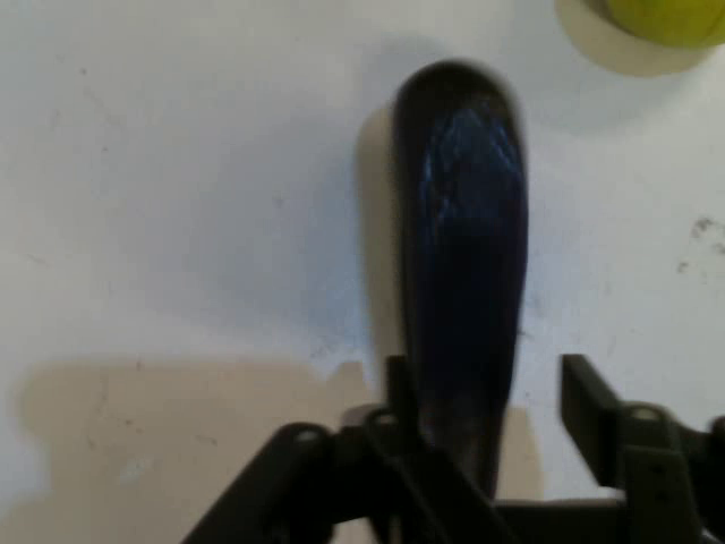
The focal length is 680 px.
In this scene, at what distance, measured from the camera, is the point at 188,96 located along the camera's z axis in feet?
0.800

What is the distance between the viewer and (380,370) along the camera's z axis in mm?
237

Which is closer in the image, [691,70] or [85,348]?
[85,348]

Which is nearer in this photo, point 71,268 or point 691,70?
point 71,268

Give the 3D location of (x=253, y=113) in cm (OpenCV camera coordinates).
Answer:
(-3.9, -5.6, 24.5)

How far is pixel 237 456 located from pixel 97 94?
134mm

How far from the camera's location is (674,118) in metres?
0.259

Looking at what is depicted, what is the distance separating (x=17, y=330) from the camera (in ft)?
0.750

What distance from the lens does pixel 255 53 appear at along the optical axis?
0.248m

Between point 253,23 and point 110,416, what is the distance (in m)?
0.146

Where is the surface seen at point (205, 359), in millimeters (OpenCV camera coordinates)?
(-53, 30, 232)

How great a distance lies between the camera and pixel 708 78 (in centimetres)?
26.2

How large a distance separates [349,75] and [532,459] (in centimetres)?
15.1

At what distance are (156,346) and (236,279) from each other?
3.4 cm

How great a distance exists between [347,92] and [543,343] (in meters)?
0.115

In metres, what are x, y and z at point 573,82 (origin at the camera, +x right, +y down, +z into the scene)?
(0.078, -0.071, 0.257)

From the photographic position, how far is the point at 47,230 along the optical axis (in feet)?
0.766

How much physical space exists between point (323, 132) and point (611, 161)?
0.350 feet

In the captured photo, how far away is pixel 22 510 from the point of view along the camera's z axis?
0.724 ft

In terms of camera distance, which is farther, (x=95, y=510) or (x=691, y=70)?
(x=691, y=70)

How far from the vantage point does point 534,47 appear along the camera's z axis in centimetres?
25.8
